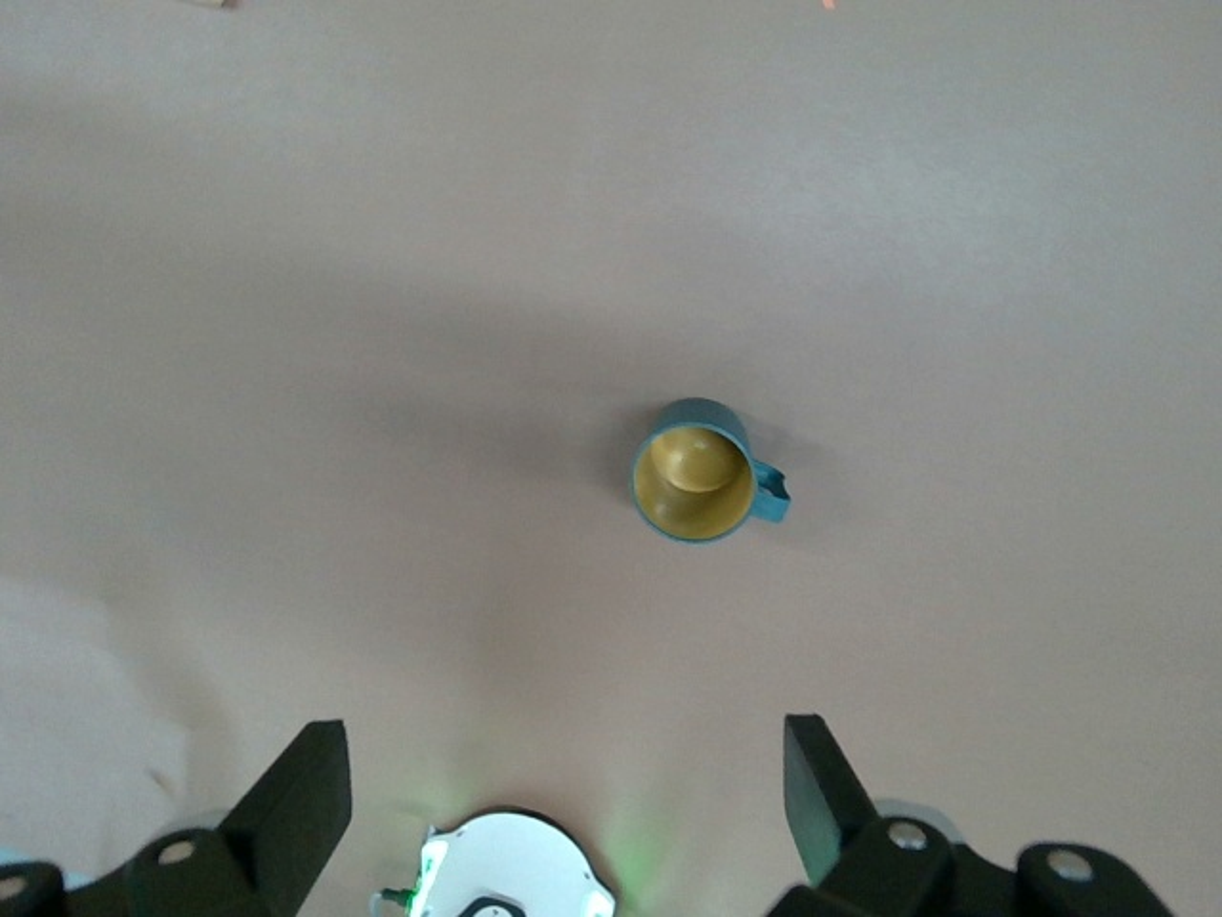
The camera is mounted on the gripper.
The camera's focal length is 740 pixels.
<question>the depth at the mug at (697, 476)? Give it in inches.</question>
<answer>About 21.8 in</answer>
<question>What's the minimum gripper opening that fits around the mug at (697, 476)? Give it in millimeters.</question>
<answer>About 92 mm</answer>
